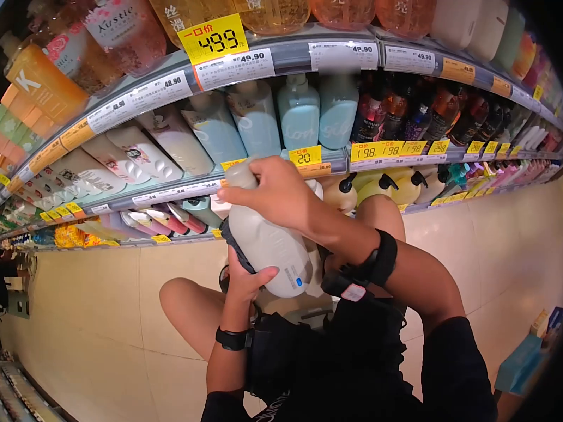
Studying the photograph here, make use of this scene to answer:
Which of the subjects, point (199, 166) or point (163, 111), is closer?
point (163, 111)

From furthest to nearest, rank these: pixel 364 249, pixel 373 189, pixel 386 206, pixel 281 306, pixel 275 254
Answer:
pixel 281 306 → pixel 373 189 → pixel 386 206 → pixel 275 254 → pixel 364 249

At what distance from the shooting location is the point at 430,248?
0.921 meters

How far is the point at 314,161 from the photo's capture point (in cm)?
47.1

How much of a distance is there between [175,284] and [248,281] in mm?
203

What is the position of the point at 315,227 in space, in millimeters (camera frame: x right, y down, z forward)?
(33, 16, 213)

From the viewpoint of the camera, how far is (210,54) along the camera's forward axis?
0.636 ft

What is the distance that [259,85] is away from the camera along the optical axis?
31.4 centimetres

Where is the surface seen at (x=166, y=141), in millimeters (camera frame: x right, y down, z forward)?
(-215, -133, 356)

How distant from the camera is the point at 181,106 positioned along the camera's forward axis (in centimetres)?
32.1

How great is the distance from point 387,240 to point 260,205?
5.72 inches

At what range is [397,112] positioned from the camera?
1.285 ft

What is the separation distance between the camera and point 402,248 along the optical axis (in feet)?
0.719

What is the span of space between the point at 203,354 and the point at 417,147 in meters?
0.680

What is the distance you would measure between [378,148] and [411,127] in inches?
3.79

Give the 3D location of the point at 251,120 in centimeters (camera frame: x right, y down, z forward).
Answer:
(-4.8, -15.6, 35.0)

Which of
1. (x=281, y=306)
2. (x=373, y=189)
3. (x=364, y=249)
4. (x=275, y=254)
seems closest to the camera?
(x=364, y=249)

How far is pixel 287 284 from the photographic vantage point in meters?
0.318

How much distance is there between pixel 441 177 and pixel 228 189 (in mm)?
674

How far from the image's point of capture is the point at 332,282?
24.7cm

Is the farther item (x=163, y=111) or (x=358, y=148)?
(x=358, y=148)

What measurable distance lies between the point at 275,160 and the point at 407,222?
98.6cm

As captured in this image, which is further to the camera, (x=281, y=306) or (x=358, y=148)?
(x=281, y=306)
